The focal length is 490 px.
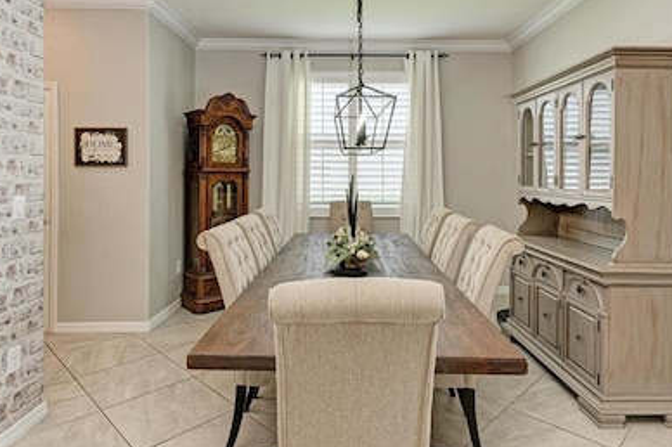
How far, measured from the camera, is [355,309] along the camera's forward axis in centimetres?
133

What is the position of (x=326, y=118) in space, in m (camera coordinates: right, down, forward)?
(-0.10, -1.14, 5.11)

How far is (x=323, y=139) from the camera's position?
514 centimetres

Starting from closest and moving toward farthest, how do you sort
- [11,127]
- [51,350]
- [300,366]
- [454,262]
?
[300,366], [11,127], [454,262], [51,350]

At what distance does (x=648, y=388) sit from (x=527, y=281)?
1.04m

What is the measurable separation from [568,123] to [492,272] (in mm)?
1478

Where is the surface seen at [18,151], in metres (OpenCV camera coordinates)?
(-1.58, -0.37, 2.44)

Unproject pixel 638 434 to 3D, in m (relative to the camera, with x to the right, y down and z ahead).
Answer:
(1.52, 1.04, 2.54)

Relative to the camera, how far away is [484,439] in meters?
2.55

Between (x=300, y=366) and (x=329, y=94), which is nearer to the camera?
(x=300, y=366)

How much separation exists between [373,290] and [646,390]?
6.90ft

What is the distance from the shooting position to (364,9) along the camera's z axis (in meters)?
3.85

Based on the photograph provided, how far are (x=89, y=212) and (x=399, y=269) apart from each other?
267cm

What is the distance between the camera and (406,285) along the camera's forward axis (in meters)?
1.34

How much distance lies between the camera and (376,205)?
5196mm

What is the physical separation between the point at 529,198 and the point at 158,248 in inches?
122

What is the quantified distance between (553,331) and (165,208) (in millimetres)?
3251

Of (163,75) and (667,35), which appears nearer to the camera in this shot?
(667,35)

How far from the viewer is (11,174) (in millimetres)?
2400

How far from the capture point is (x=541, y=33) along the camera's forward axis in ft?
13.9

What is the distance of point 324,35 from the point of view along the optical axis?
4718 mm

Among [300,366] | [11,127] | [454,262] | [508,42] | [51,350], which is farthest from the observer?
[508,42]
